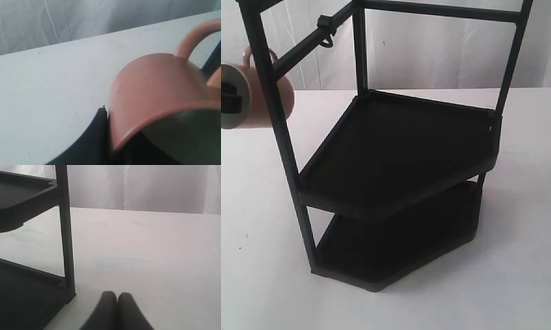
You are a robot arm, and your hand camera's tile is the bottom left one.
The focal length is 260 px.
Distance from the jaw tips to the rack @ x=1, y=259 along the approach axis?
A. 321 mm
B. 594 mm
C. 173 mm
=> A
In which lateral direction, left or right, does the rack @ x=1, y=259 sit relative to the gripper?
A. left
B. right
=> A
